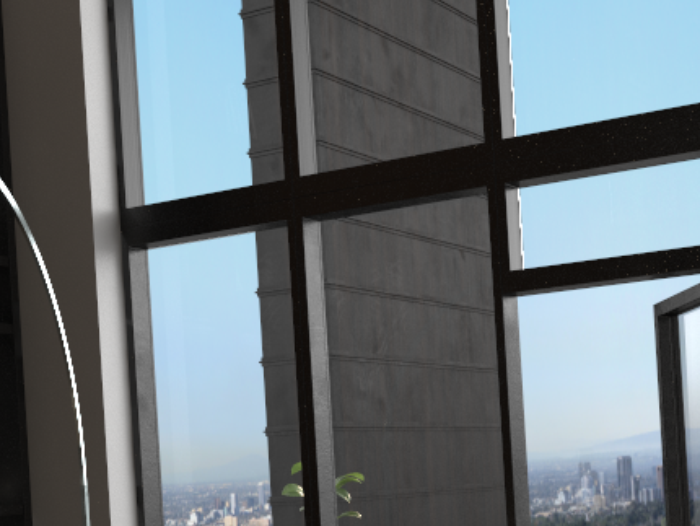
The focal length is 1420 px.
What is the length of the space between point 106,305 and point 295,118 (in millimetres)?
1092

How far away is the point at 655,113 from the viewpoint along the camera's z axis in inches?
190

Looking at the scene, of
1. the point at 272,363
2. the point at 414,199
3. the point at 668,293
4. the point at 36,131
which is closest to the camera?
the point at 414,199

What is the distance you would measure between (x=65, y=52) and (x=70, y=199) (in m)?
0.59

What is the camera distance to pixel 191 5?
19.8ft

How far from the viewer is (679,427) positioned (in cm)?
537

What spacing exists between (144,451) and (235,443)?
41 cm

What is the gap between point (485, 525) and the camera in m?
5.11

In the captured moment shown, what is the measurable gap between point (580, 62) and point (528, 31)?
0.24 metres

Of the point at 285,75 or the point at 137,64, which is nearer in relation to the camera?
the point at 285,75

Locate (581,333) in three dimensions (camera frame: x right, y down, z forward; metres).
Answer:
(3.81, 1.14, 23.37)

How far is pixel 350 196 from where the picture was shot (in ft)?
17.8

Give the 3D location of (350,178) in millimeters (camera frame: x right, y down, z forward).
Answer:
(6, -308, 5436)

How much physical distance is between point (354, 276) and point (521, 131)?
85 cm

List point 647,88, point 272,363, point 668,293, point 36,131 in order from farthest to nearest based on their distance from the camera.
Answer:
1. point 668,293
2. point 36,131
3. point 272,363
4. point 647,88

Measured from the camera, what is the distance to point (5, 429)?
5.97 meters

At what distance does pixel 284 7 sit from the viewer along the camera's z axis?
567 centimetres

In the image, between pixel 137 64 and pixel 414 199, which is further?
pixel 137 64

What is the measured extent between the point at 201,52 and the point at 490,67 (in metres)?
1.38

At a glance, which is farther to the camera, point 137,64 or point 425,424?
point 137,64

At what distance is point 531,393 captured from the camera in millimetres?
23445

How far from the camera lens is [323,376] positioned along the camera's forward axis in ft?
18.1

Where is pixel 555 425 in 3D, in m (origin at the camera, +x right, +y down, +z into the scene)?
(3.39, 2.67, 23.26)
